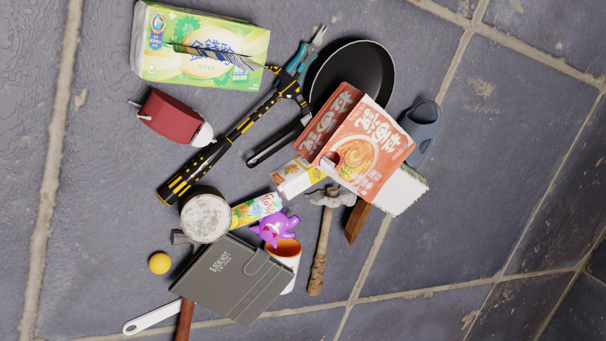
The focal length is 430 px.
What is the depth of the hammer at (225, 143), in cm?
77.1
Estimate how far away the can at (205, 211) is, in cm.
78.9
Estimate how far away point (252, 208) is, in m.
0.85
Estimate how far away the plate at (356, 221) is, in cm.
104.2
